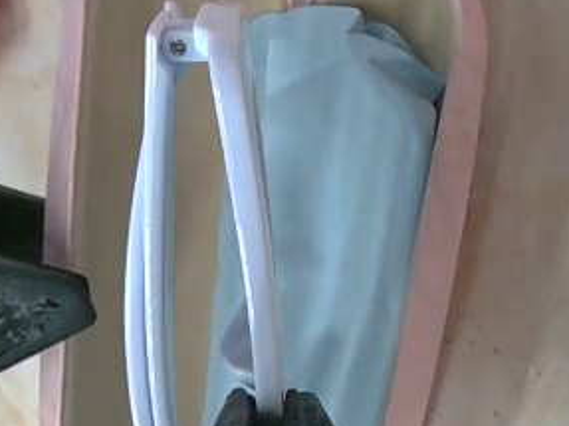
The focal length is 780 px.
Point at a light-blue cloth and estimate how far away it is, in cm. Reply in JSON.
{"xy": [345, 96], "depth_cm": 18.5}
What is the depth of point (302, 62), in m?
0.193
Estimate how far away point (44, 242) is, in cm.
17.7
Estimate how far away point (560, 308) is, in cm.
18.1
